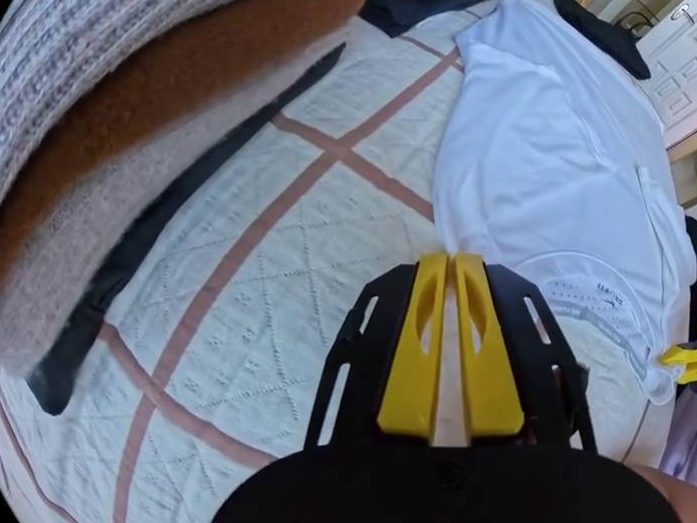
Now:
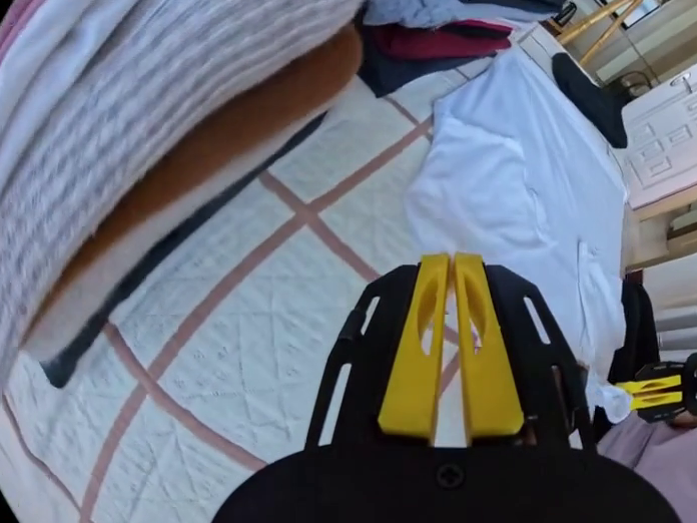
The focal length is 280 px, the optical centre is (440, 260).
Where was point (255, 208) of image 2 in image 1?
[273, 153]
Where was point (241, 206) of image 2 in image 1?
[255, 155]
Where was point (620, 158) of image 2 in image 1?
[646, 90]
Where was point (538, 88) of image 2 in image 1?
[551, 25]
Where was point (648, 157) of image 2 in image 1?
[665, 96]
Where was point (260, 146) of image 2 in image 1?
[270, 77]
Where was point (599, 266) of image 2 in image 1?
[662, 192]
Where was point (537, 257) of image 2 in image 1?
[601, 183]
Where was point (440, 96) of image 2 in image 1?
[458, 32]
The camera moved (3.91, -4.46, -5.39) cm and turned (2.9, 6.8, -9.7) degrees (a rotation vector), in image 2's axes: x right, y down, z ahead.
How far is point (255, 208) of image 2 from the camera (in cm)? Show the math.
Same point in image 1: (273, 153)
Lens distortion: too large to triangulate
Depth by eye: about 22.1 cm
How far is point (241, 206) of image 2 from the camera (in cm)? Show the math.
Same point in image 1: (255, 155)
Lens distortion: too large to triangulate
Depth by eye: about 21.4 cm
